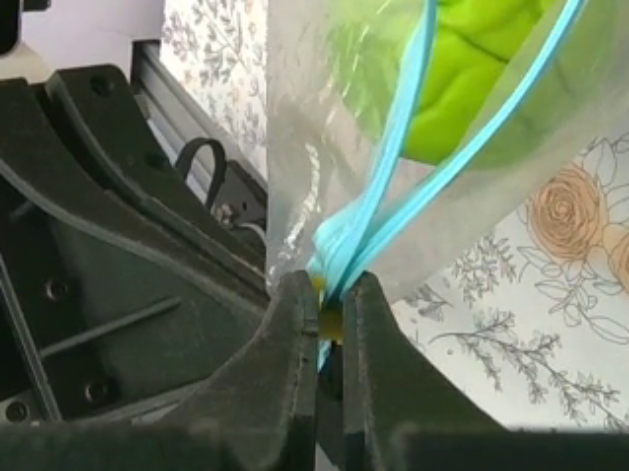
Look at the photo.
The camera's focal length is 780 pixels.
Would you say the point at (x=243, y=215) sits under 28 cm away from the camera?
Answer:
No
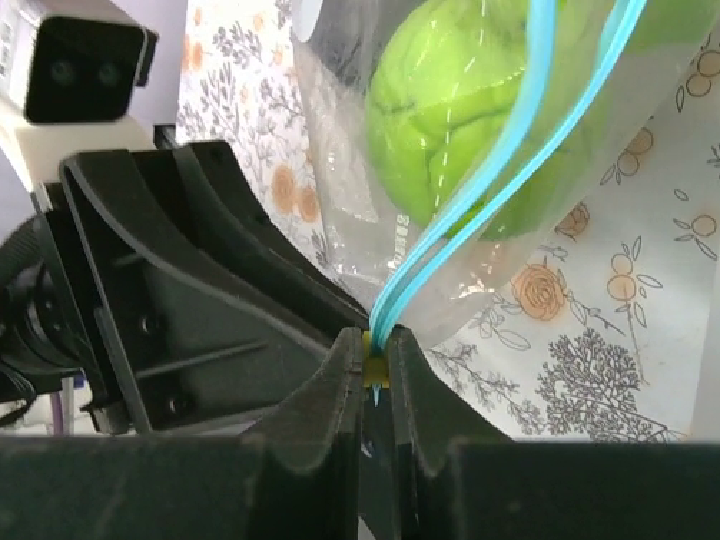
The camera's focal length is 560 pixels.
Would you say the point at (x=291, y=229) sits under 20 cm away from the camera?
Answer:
No
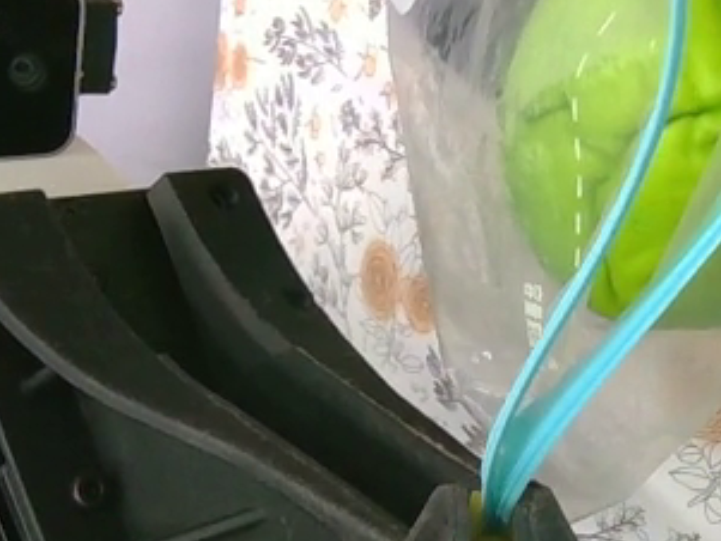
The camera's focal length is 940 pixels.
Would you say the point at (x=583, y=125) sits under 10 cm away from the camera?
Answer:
No
